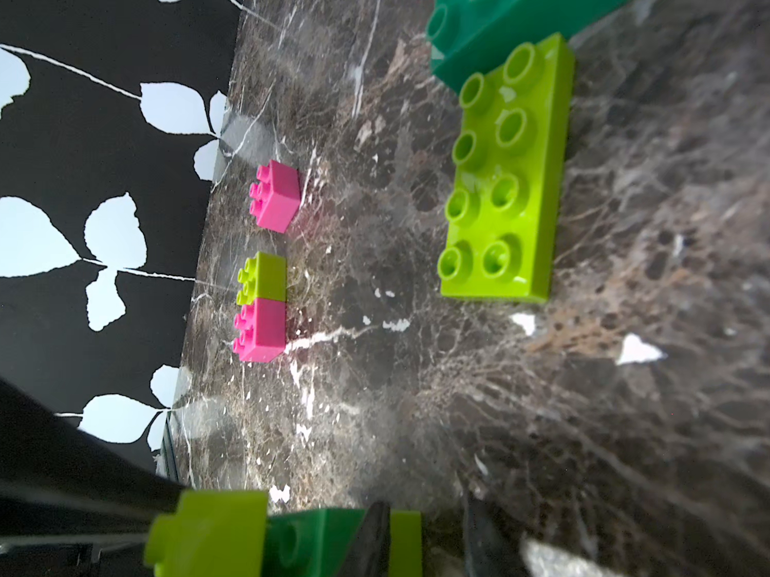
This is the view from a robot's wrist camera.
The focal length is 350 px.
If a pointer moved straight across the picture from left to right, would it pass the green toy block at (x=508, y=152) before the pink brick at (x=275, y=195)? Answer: no
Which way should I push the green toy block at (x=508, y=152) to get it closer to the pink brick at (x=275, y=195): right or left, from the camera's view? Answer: left
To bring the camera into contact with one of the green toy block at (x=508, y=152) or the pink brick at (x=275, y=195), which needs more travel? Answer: the pink brick
